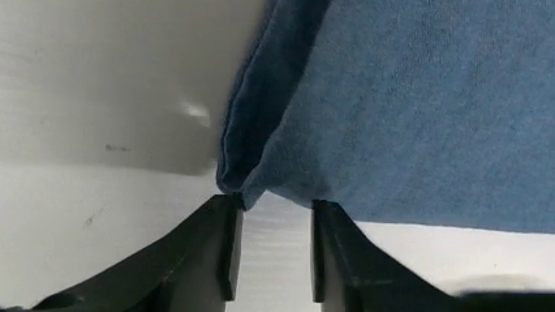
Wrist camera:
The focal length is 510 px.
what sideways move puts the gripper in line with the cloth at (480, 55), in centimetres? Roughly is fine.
Right 6cm.
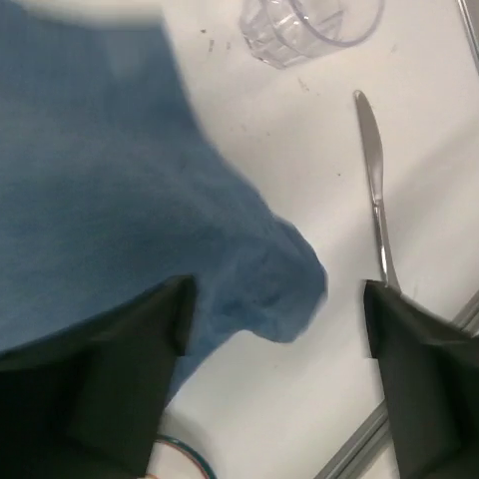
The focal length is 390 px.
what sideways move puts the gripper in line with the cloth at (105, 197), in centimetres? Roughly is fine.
Left 13cm.
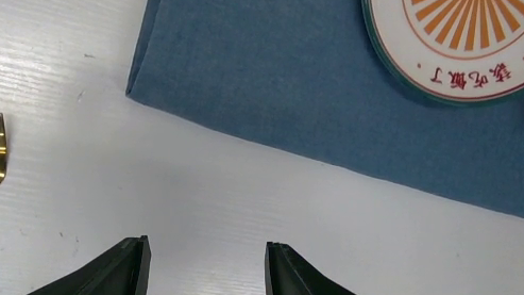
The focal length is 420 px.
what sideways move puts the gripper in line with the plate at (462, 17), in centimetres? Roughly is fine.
Right 20cm.
